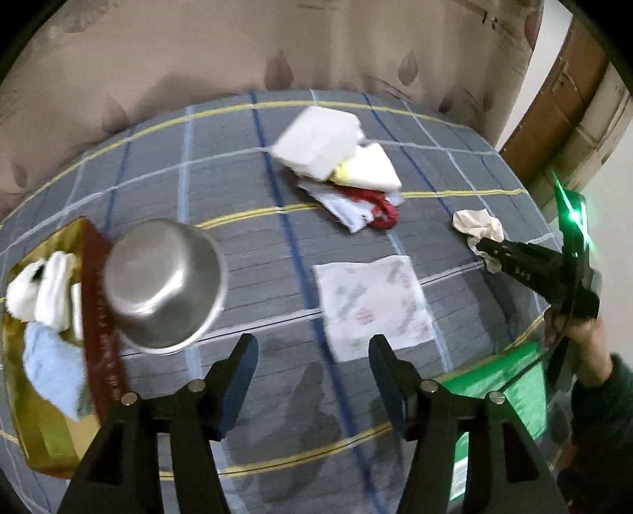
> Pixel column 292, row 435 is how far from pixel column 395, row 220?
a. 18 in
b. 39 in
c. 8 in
c
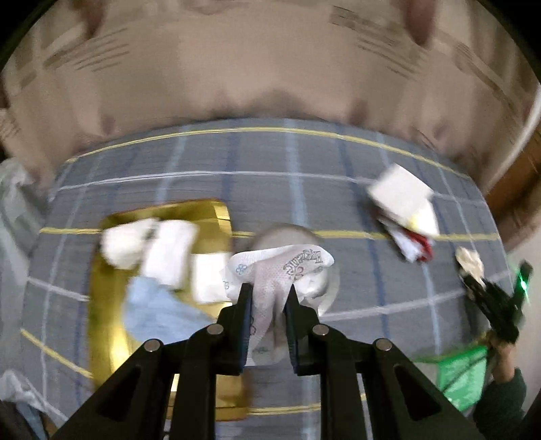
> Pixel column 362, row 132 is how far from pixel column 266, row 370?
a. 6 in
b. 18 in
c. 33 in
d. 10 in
b
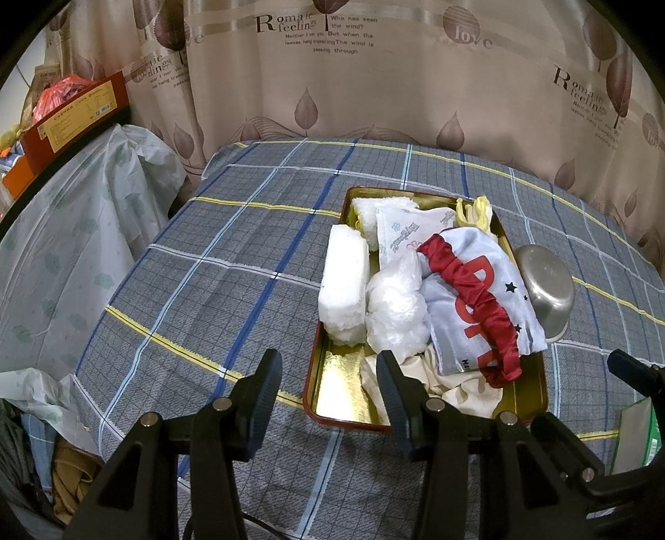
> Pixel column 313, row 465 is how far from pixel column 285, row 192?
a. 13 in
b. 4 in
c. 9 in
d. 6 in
a
